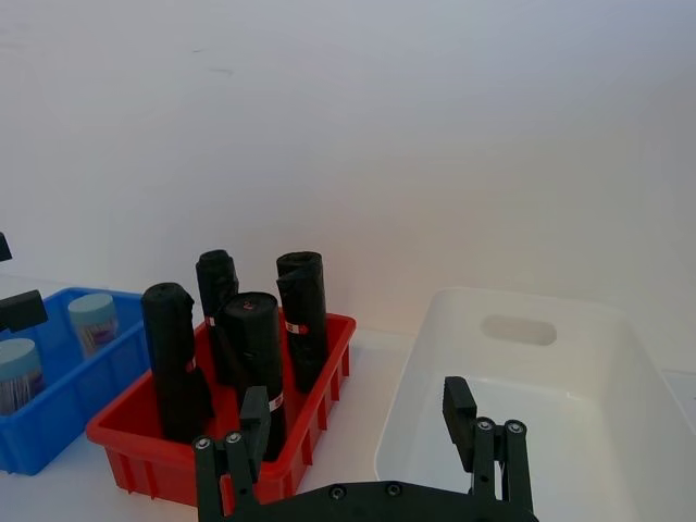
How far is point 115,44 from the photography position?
575 mm

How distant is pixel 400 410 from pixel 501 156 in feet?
1.025

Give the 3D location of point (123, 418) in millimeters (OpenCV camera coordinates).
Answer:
(-199, 140, 379)

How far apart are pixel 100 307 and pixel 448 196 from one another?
44.4 cm

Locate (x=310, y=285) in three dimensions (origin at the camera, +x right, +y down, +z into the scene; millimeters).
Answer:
(-36, 24, 432)

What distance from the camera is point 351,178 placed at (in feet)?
1.807

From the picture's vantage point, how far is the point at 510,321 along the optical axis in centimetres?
47.1

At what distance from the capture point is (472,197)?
51.4 cm

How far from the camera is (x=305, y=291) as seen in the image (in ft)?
1.419

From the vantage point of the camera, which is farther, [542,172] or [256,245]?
[256,245]

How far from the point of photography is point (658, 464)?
311 millimetres

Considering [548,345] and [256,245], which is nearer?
[548,345]

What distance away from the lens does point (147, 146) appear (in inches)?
24.44

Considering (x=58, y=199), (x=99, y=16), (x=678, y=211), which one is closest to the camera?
(x=678, y=211)

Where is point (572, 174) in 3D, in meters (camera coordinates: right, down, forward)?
(0.251, -0.097, 0.472)

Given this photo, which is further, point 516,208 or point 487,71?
point 516,208

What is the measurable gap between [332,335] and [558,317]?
253 mm

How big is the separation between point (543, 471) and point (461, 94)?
15.37 inches

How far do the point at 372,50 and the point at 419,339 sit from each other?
329 millimetres

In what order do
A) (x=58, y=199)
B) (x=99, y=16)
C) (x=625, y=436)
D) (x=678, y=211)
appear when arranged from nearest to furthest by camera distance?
(x=625, y=436) < (x=678, y=211) < (x=99, y=16) < (x=58, y=199)

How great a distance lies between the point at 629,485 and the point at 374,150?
1.368ft

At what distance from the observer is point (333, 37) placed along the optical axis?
0.494 meters

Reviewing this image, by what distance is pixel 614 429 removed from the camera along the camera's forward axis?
0.391m
